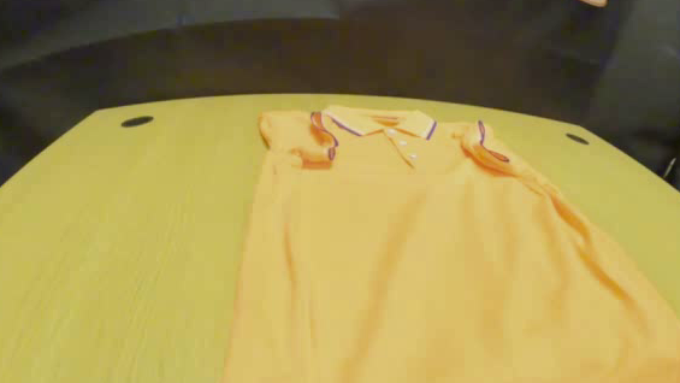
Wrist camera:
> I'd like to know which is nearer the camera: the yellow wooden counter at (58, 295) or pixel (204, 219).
The closer one is the yellow wooden counter at (58, 295).
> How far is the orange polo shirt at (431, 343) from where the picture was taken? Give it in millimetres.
That's 211 millimeters.
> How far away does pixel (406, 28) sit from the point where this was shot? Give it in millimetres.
It's about 724 millimeters away.
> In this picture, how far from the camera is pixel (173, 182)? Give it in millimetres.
391 millimeters.
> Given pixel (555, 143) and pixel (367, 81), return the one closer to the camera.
That's pixel (555, 143).
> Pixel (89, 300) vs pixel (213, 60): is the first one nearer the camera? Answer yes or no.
Yes
